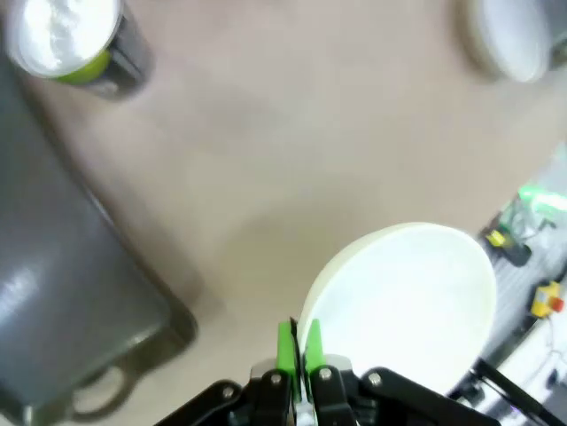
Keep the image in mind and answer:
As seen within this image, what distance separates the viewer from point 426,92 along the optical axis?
0.276 metres

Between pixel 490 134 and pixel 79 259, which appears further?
pixel 490 134

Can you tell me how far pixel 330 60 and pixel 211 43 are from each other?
0.097m

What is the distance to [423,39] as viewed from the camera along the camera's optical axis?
0.851 ft

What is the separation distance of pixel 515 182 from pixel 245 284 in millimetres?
382

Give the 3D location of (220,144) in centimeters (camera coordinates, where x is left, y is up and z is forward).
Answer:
(4.0, 5.4, 22.4)

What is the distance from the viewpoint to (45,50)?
8.1 centimetres

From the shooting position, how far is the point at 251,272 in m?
0.260

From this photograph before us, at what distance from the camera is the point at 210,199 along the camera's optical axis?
0.232 m

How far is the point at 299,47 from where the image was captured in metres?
0.224

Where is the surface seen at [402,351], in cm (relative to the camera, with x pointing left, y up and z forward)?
(-7.1, -7.4, 16.1)

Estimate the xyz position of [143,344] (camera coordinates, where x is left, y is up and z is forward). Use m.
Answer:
(0.104, -0.098, 0.225)

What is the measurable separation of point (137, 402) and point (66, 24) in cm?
30.0

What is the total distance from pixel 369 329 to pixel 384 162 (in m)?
0.169

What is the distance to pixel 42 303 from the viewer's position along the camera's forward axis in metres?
0.189

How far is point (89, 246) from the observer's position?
19.6cm

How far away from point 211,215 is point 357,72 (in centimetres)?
16.9

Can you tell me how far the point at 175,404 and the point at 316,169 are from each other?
0.840ft

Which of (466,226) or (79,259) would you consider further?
(466,226)

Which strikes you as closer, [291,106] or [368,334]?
[368,334]

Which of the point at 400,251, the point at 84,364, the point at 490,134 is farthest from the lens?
the point at 490,134

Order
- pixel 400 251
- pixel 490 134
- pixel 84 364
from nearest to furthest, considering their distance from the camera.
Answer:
pixel 400 251
pixel 84 364
pixel 490 134

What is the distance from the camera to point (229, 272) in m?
0.252
